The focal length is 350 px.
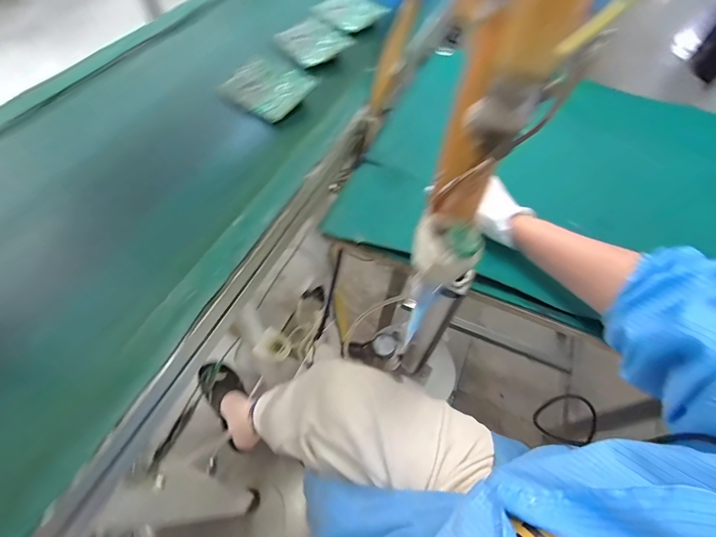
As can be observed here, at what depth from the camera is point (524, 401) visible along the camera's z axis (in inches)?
42.57

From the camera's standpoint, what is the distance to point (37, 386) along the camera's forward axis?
1.490 ft

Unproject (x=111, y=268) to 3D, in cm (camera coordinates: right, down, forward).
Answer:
(-39.4, 0.0, 56.7)

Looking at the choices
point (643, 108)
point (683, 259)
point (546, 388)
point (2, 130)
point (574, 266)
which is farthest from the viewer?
point (546, 388)

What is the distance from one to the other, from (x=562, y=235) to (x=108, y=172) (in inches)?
26.50

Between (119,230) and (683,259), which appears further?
(119,230)

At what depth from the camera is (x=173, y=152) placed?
601 mm

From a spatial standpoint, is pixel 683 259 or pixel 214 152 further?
pixel 214 152

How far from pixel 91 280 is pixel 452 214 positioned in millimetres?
590

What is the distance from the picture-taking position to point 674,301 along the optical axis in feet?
1.04

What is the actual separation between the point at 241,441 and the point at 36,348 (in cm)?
46.3

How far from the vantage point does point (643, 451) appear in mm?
234

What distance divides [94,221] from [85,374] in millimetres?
233

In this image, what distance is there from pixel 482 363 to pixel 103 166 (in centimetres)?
112.2

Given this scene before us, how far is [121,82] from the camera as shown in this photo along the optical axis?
562 mm

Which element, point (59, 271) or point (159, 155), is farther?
point (159, 155)

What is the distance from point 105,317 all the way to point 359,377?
400 mm

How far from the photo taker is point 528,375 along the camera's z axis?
108.4cm

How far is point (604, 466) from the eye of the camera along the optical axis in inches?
9.42

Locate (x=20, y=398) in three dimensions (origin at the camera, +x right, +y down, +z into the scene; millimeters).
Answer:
(-415, 160, 435)

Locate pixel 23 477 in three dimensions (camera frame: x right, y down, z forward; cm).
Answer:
(-37.1, 23.1, 39.2)

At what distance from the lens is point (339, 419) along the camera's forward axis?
1.665 ft

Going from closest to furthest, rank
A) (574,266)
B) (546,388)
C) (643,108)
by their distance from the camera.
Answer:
(574,266), (643,108), (546,388)
